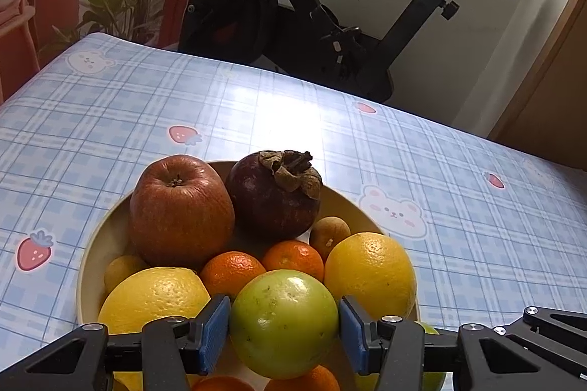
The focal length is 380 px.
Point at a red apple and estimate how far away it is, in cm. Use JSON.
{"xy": [182, 210], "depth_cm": 17.9}
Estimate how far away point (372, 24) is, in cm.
114.2
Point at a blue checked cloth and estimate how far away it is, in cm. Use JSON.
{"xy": [465, 195], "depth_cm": 35.7}
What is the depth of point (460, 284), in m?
0.273
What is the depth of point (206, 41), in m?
1.089
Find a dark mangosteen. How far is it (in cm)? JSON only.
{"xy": [275, 195], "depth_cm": 21.4}
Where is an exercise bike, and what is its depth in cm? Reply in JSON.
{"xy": [304, 1], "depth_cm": 90.7}
